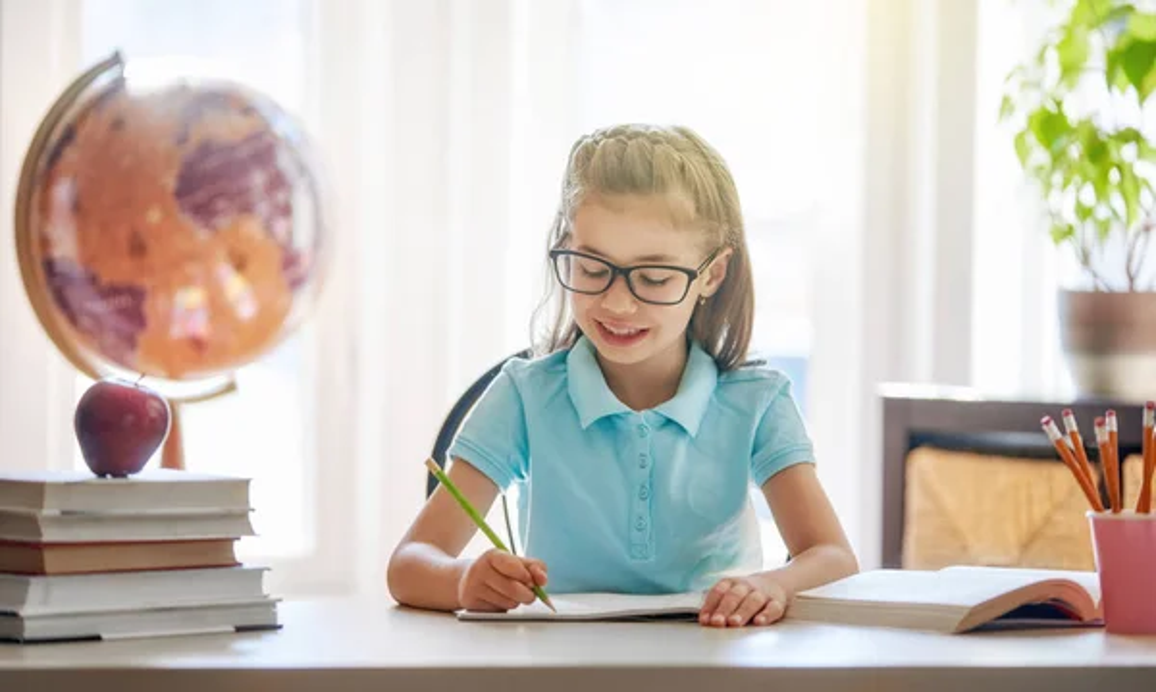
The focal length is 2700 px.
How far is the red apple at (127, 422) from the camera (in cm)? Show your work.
Opposite edges: (120, 380), (120, 478)
Actual span across the view ≈ 7.8 cm
Span in pixels = 478 − 380 = 98 px
Distance = focal length × actual span ÷ span in pixels = 2700 × 7.8 ÷ 98 = 214.9 cm
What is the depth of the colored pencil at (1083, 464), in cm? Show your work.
Opposite edges: (1064, 409), (1097, 509)
Actual span across the view ≈ 8.8 cm
Span in pixels = √((1097 − 1064)² + (509 − 409)²) = 105 px
Distance = focal length × actual span ÷ span in pixels = 2700 × 8.8 ÷ 105 = 226.3 cm
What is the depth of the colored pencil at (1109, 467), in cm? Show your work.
Opposite edges: (1106, 411), (1112, 512)
Actual span across the view ≈ 8.4 cm
Span in pixels = √((1112 − 1106)² + (512 − 411)²) = 101 px
Distance = focal length × actual span ÷ span in pixels = 2700 × 8.4 ÷ 101 = 224.6 cm
